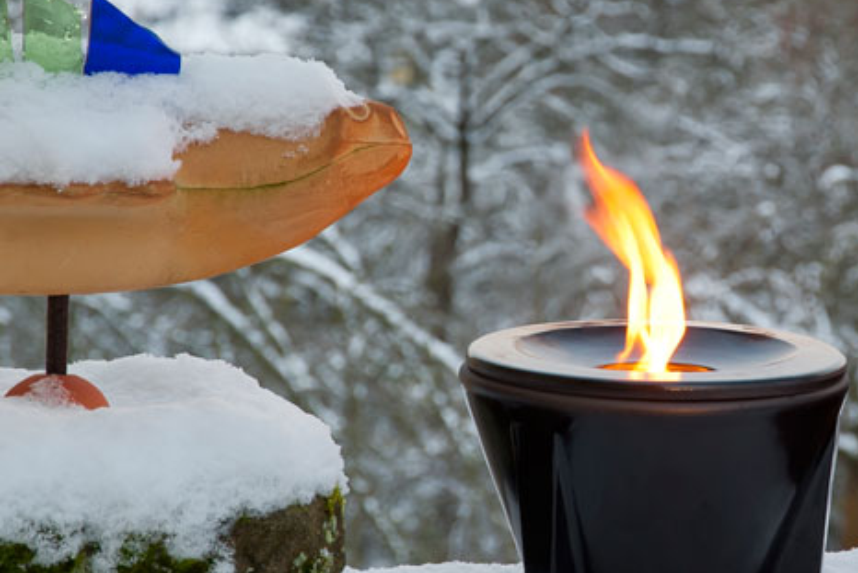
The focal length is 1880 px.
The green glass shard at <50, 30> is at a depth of 107.3 cm.
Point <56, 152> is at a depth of 103.4 cm.
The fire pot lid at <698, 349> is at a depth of 126.9 cm.
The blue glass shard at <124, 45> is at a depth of 108.5 cm.
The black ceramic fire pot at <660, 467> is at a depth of 114.1 cm.
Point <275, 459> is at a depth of 109.0 cm.
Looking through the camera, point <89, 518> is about 105.2 cm away.
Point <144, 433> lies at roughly 108.5 cm from the camera.
